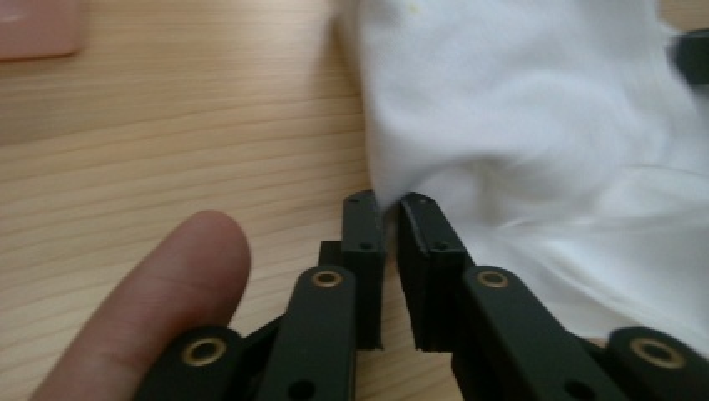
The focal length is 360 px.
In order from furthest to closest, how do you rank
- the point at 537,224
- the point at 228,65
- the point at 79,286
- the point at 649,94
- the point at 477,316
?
the point at 649,94, the point at 228,65, the point at 537,224, the point at 79,286, the point at 477,316

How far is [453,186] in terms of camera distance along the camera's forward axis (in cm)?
11.8

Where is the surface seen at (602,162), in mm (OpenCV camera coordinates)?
(100, -15, 145)

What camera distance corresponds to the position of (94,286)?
3.92 inches

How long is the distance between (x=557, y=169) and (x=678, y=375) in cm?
9.1

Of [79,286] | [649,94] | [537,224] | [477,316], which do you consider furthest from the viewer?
[649,94]

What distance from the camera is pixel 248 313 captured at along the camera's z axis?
102 millimetres

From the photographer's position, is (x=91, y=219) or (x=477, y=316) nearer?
(x=477, y=316)

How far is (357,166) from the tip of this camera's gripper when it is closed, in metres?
0.031

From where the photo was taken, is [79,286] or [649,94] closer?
[79,286]

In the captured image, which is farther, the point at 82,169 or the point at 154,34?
the point at 154,34

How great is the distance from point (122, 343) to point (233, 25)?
0.493 feet

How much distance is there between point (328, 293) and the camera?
0.066 metres

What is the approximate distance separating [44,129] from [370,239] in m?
0.120

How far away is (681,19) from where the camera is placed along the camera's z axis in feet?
0.776

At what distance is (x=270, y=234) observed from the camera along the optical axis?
0.116 meters

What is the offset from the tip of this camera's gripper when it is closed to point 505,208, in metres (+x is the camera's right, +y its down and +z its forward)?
(0.041, -0.005, 0.008)

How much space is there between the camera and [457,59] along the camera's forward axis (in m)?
0.143

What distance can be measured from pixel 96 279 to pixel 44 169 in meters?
0.044

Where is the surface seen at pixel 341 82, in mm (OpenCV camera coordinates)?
(-5, -51, 156)

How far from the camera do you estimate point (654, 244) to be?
125 mm

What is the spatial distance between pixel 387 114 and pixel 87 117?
105 millimetres

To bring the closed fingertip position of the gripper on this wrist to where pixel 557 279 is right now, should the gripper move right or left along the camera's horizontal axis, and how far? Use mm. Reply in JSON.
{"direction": "right", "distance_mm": 49}

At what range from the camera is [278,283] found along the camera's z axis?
0.355 feet

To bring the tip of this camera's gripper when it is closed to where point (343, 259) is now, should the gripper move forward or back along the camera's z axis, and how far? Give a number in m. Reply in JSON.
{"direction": "back", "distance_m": 0.038}

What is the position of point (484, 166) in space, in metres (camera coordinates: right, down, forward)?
(0.044, -0.012, 0.124)

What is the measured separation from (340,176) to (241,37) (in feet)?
0.272
